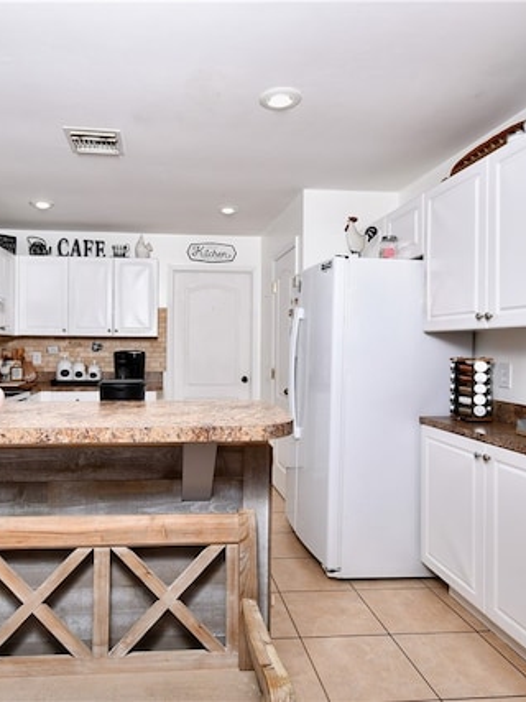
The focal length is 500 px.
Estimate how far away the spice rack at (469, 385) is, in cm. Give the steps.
Edge pixels: (471, 357), (471, 421)
Physical span ≈ 30.9 cm
Span in pixels = 421 - 357 = 64 px
Distance from the camera = focal length * physical span / span in pixels = 500 * 30.9 / 64 = 241.4 cm
